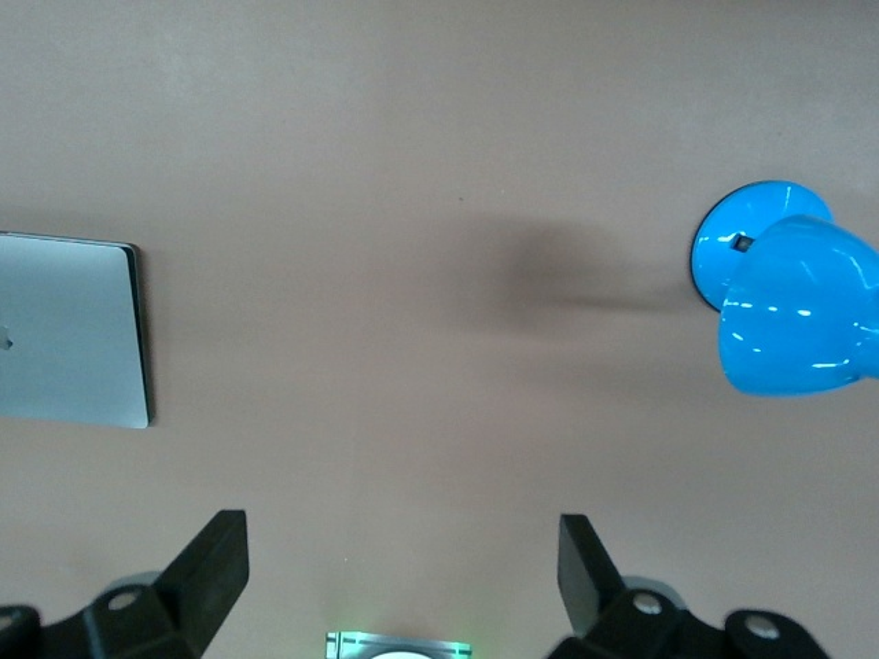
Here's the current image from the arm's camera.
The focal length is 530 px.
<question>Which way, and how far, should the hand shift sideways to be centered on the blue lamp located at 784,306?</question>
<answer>My estimate is 21.5 centimeters right.</answer>
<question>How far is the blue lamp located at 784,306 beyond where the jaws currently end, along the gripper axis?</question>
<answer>Close to 15.4 centimeters.</answer>
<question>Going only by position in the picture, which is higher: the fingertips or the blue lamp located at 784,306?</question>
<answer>In the picture, the blue lamp located at 784,306 appears higher than the fingertips.</answer>
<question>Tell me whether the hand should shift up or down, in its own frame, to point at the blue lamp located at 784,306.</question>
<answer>Move up.</answer>
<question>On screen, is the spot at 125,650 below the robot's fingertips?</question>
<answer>Yes.</answer>
